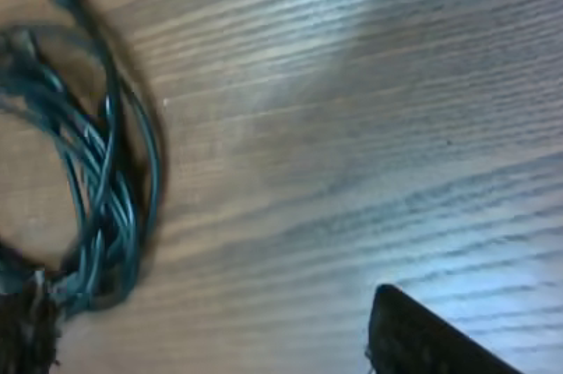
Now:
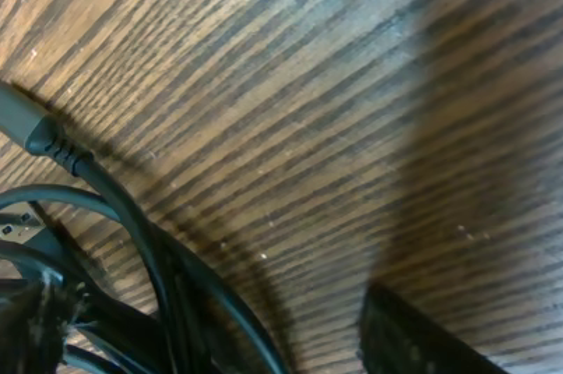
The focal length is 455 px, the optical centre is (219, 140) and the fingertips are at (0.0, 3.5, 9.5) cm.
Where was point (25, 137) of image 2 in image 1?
out of view
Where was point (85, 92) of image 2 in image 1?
out of view
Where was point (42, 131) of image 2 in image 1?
out of view
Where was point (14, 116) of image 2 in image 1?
out of view
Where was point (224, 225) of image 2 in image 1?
[151, 79]
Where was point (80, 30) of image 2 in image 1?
out of view
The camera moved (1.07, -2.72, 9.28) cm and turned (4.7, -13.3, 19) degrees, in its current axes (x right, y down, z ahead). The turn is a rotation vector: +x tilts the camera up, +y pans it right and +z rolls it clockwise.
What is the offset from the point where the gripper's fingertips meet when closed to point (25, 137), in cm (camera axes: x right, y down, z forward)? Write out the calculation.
Same point in image 1: out of view, so can't triangulate
Estimated depth ≈ 11.5 cm
Right of the camera = (x − centre x) × depth / focal length = (25 − 219) × 11.5 / 455 = -4.9 cm
Down from the camera = (y − centre y) × depth / focal length = (137 − 140) × 11.5 / 455 = -0.1 cm
Offset = (right, down, depth) − fingertips = (-4.9, -0.1, 11.5) − (0.0, 3.5, 9.5) = (-4.9, -3.6, 2.0) cm
Between the fingers? no
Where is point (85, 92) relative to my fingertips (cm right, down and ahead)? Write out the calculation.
Same point in image 1: out of view, so can't triangulate
Estimated depth ≈ 11.5 cm
Right of the camera = (x − centre x) × depth / focal length = (85 − 219) × 11.5 / 455 = -3.4 cm
Down from the camera = (y − centre y) × depth / focal length = (92 − 140) × 11.5 / 455 = -1.2 cm
Offset = (right, down, depth) − fingertips = (-3.4, -1.2, 11.5) − (0.0, 3.5, 9.5) = (-3.4, -4.7, 2.0) cm
Between the fingers? no
